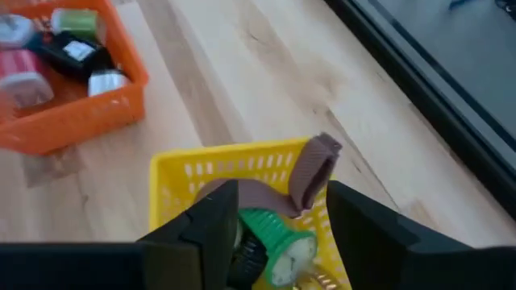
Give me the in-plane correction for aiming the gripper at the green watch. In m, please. Jog 0.010 m right and 0.061 m down.
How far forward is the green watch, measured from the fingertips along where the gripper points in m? Still 0.038 m.
